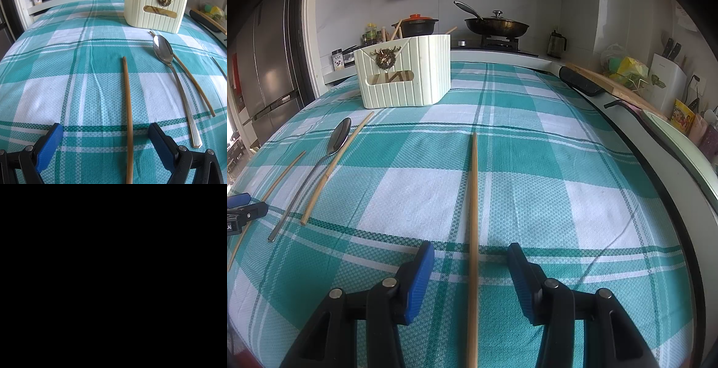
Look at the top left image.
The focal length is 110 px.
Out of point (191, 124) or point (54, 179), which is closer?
point (54, 179)

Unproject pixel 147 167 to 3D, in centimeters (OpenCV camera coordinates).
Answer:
(3.6, 7.4, 9.1)

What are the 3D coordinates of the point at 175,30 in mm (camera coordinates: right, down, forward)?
(183, -179, 256)

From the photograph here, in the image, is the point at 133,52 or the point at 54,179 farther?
the point at 133,52

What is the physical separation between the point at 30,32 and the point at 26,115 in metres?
0.321

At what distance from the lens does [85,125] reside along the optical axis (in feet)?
0.375

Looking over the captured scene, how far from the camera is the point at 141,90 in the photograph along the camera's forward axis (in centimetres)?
14.4

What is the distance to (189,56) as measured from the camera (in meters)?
0.206

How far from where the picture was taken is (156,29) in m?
0.263

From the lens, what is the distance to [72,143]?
0.102 metres

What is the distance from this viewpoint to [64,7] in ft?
1.461

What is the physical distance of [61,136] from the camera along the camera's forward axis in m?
0.103

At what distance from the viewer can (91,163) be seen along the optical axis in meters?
0.092

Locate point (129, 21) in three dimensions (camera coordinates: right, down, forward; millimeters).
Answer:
(47, -190, 260)

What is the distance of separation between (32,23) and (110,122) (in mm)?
819

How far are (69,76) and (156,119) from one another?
0.423 ft

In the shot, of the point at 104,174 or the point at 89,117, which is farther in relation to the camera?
the point at 89,117

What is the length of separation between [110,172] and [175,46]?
26.9cm

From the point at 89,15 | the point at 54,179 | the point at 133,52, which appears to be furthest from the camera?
the point at 89,15

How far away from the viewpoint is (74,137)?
0.347ft

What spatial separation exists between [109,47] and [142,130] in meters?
0.153

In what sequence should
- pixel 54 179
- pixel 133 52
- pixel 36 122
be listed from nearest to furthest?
pixel 54 179, pixel 36 122, pixel 133 52

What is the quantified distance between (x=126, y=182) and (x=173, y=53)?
0.224 m
